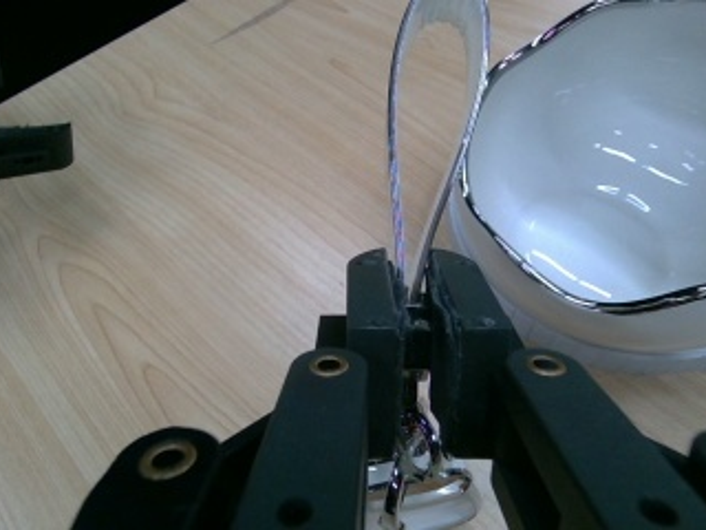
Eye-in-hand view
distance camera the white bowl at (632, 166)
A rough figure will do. 21 centimeters
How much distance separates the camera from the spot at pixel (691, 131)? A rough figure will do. 19 centimeters
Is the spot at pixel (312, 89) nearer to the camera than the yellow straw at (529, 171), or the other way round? not found
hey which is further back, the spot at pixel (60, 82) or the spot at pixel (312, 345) the spot at pixel (60, 82)
